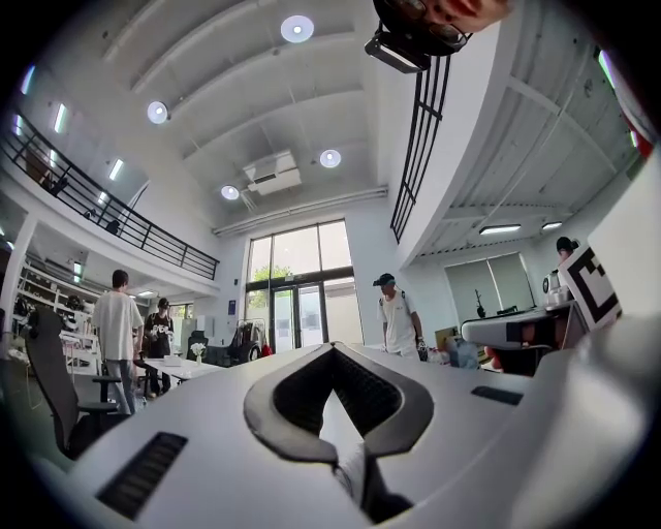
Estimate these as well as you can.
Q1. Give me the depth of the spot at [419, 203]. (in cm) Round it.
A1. roughly 224 cm

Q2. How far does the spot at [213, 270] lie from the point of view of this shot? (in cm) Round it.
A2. roughly 469 cm

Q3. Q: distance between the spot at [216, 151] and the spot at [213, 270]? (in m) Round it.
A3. roughly 3.85 m

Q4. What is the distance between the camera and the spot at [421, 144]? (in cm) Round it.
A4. roughly 185 cm

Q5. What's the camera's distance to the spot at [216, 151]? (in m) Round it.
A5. roughly 3.36 m

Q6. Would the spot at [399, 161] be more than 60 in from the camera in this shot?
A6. yes

